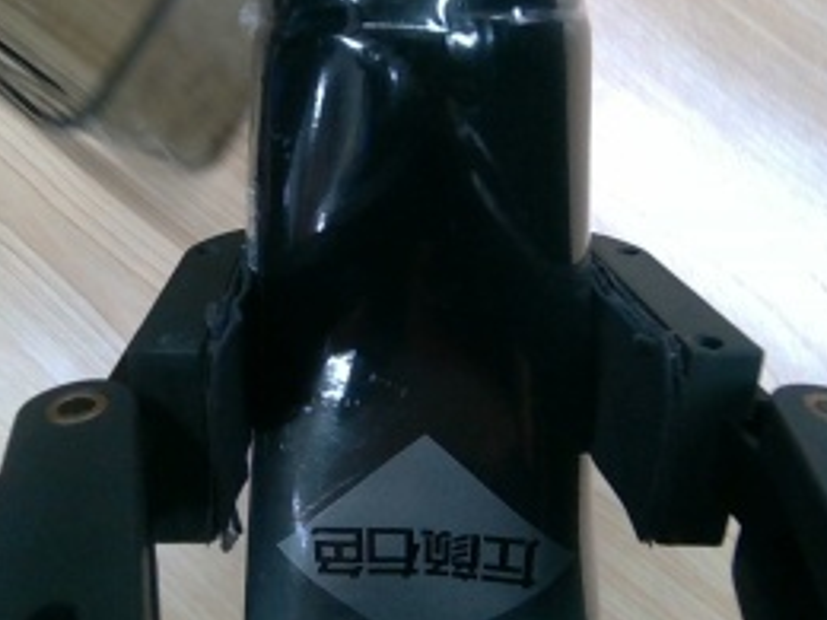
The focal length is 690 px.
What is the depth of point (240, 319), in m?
0.079
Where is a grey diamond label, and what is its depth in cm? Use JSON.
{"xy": [421, 551], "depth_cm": 8.0}
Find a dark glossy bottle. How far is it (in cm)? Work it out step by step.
Position in the image: (421, 399)
Opposite edges: (252, 244), (583, 244)
Size in pixels = 583 − 252 = 331 px
Real size ≈ 4.0 cm
Depth = focal length × real size / size in pixels = 690 × 4.0 / 331 = 8.3 cm
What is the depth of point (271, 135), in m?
0.081
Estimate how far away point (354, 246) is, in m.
0.079
